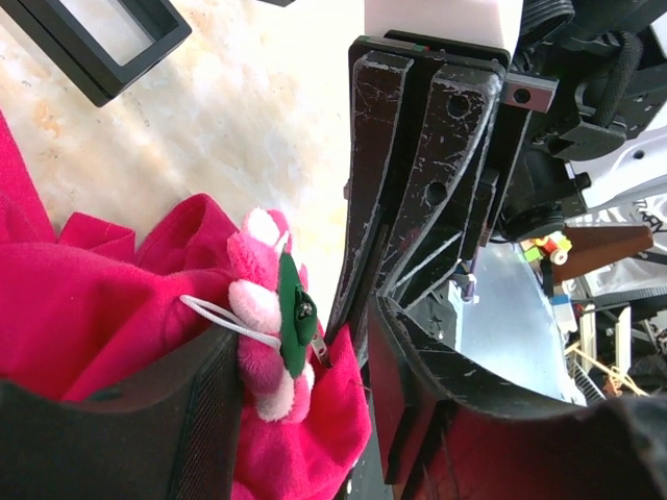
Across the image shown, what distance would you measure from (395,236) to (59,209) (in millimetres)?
134

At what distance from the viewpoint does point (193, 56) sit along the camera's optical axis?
264mm

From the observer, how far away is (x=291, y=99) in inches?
13.54

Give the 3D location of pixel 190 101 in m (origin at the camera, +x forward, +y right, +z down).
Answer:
(0.251, -0.081, -0.084)

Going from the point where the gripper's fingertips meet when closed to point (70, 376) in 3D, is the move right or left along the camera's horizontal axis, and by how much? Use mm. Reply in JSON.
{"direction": "left", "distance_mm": 68}

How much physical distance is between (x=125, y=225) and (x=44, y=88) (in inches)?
2.57

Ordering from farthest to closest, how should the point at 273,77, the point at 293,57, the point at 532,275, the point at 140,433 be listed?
1. the point at 532,275
2. the point at 293,57
3. the point at 273,77
4. the point at 140,433

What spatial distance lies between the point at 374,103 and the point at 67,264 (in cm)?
11.9

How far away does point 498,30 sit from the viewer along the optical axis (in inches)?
6.34

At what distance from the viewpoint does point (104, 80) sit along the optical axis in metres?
0.190

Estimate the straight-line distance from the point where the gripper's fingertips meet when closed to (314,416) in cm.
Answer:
4.3

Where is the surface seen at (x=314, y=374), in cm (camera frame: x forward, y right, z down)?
(17.3, -0.8, 4.8)

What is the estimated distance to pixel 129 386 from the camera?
76mm

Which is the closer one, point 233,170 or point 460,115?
point 460,115

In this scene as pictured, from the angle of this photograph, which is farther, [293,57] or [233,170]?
[293,57]

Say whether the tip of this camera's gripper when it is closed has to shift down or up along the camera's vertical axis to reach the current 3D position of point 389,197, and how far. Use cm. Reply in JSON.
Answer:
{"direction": "up", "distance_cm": 4.1}

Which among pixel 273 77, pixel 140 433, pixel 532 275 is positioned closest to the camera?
pixel 140 433

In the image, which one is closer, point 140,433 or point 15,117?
point 140,433

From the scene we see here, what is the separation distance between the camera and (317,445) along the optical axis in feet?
0.521

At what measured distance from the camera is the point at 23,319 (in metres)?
0.121

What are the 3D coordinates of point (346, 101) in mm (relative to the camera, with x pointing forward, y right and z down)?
(425, 12, -140)

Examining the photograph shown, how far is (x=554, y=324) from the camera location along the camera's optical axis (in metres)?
0.908

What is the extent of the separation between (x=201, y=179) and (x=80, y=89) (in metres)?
0.071

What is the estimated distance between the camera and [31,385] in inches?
4.82

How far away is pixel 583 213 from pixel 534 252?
0.470 meters

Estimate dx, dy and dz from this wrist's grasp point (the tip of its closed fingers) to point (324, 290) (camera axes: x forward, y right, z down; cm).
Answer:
(15.9, 0.0, 0.8)

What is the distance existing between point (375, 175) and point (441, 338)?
0.279 m
